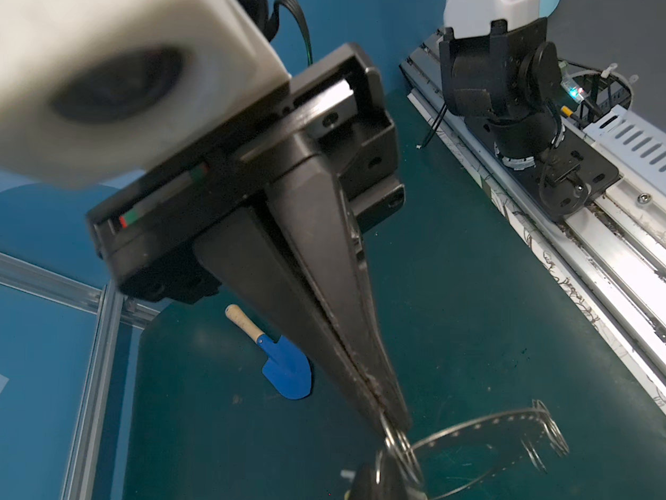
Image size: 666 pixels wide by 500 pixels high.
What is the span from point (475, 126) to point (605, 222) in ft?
0.657

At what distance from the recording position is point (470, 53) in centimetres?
30.3

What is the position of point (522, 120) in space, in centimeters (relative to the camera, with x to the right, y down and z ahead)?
(18.1, -11.3, 32.7)

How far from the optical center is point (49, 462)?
0.576 meters

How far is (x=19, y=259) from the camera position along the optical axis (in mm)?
691

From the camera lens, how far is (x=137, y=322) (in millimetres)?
797

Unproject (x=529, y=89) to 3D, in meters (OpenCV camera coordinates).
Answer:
(0.167, -0.125, 0.292)

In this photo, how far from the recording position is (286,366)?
0.471 m

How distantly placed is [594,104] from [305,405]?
1.491 ft

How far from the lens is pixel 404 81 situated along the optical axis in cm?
61.9

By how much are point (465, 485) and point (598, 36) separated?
1.561 ft

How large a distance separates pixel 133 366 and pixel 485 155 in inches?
28.94

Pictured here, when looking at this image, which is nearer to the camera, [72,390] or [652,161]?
[652,161]

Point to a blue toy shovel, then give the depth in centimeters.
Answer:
(286, 368), 47.1 centimeters

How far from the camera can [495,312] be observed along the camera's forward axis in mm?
337

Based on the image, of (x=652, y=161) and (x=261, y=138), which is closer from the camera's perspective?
(x=261, y=138)

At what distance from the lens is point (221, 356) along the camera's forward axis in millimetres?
590

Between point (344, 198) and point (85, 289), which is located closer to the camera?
point (344, 198)
